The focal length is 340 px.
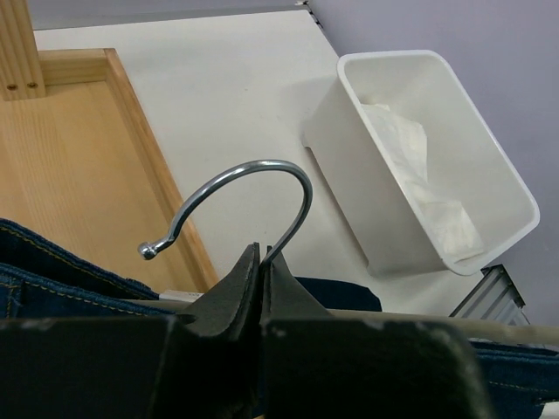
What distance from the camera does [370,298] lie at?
557mm

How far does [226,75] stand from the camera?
0.61 meters

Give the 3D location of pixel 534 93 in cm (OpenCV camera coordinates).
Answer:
(43.3, -20.2, 57.2)

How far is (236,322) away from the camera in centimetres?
7.1

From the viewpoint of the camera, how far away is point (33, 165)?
1.371 ft

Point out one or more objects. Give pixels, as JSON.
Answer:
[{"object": "hanger", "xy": [264, 165]}]

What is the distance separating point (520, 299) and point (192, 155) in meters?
0.73

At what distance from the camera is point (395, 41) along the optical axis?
0.72 meters

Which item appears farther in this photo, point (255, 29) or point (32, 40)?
point (255, 29)

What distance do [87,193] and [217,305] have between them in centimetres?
42.0

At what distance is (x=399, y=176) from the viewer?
45.0cm

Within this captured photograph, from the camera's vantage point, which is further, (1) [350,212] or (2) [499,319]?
(2) [499,319]

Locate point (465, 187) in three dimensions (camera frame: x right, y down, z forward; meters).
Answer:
(0.346, -0.048, 0.630)

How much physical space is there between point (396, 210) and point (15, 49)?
1.627ft

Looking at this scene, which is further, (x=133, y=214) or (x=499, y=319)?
(x=499, y=319)

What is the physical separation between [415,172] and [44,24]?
0.60 m

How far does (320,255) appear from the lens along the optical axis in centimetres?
55.3

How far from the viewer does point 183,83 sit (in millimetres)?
565
